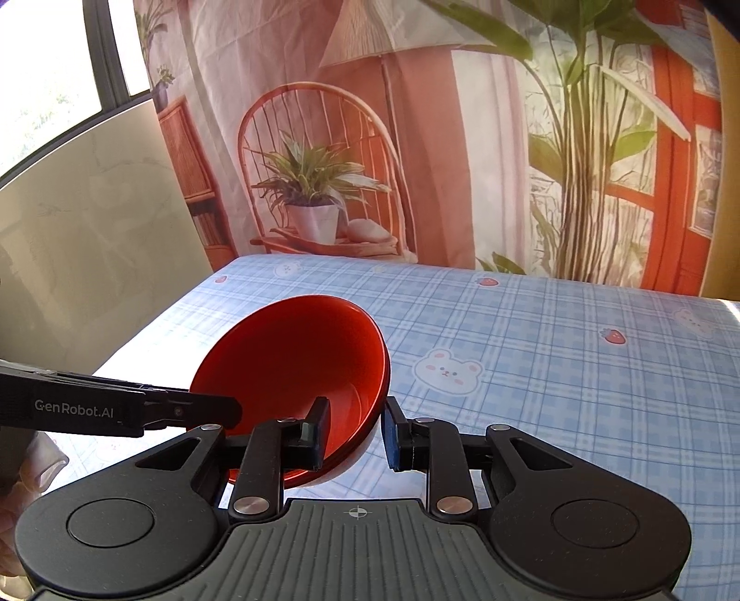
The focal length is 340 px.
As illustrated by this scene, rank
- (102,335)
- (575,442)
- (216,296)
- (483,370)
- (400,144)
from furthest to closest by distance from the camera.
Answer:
(102,335) → (216,296) → (400,144) → (483,370) → (575,442)

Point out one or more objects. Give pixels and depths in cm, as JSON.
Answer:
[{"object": "tablecloth", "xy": [555, 370], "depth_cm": 29.1}]

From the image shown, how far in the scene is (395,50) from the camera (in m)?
0.393

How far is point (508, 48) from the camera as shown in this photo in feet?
1.035

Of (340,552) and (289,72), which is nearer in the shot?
(340,552)

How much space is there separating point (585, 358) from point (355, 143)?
482 mm

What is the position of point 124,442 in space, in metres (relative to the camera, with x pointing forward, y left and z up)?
(0.332, 0.285, -0.144)

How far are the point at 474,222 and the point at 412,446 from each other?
1.657 ft

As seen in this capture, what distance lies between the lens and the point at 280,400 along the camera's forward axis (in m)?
0.188

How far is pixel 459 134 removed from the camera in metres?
0.440

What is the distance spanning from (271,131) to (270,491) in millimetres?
710

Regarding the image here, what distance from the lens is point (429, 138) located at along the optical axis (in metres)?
0.470

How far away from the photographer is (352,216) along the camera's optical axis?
2.096 feet

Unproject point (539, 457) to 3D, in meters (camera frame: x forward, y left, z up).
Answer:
(0.072, -0.044, -0.033)

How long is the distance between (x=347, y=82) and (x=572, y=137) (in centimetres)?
35.7

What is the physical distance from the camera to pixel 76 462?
0.996 feet

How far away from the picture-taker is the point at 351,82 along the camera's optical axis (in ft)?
1.519

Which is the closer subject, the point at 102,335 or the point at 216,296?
the point at 216,296
